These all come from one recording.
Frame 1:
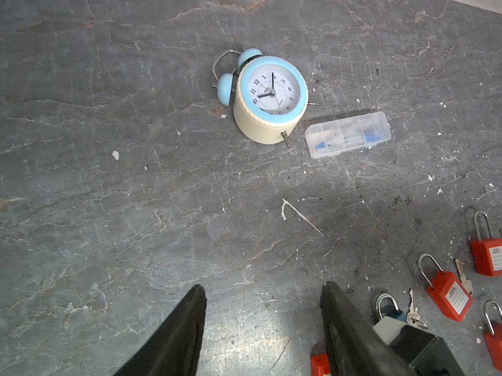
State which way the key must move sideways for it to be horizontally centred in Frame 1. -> left
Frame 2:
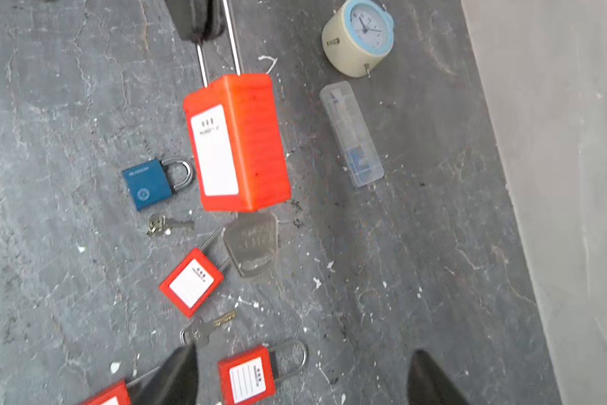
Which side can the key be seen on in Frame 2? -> left
